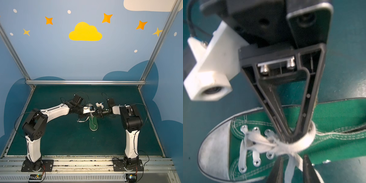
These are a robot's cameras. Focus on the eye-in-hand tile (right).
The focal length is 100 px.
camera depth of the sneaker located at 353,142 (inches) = 3.5
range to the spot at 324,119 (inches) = 4.5
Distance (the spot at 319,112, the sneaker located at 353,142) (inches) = 1.8
